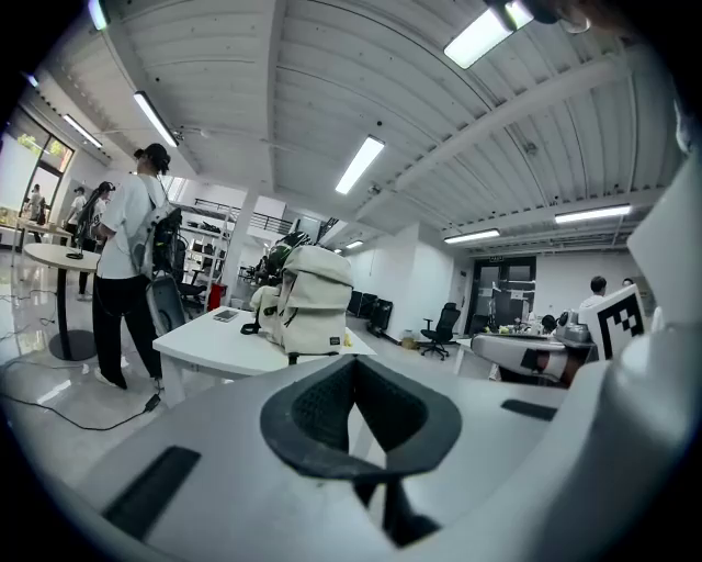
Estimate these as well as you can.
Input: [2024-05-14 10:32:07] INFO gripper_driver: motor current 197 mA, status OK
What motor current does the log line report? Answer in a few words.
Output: 197 mA
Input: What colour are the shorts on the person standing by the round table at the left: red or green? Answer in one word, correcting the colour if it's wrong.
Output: Black
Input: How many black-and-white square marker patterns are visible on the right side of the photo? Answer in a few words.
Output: Just one.
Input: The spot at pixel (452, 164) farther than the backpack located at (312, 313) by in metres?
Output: about 1.19m
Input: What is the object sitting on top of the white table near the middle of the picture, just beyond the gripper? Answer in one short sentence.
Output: It is a light-coloured backpack.
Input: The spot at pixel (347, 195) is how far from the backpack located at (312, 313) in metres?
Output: about 3.28m
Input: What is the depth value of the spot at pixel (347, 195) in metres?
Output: about 3.31m
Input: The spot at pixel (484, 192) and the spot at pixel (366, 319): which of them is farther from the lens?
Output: the spot at pixel (366, 319)
